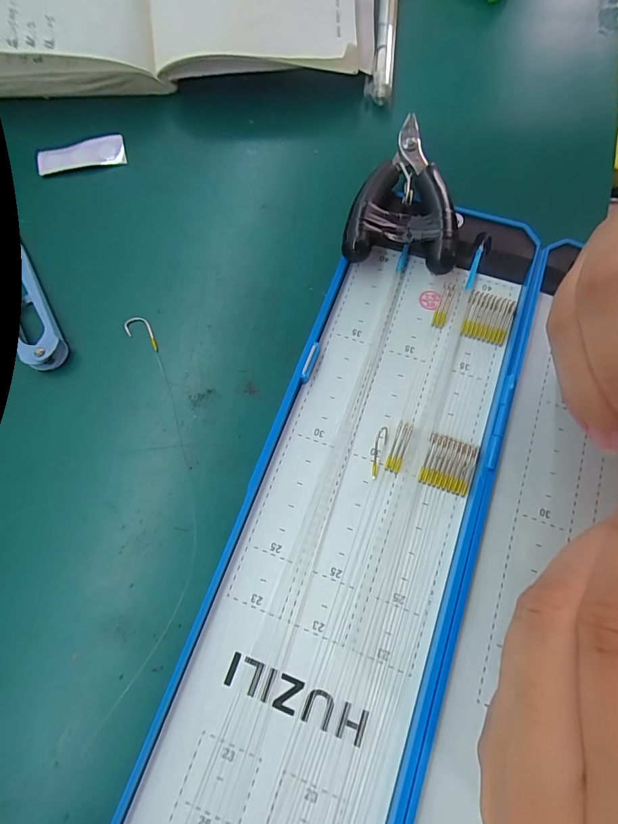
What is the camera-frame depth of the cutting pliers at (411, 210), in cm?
19.5
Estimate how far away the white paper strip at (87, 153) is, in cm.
21.6
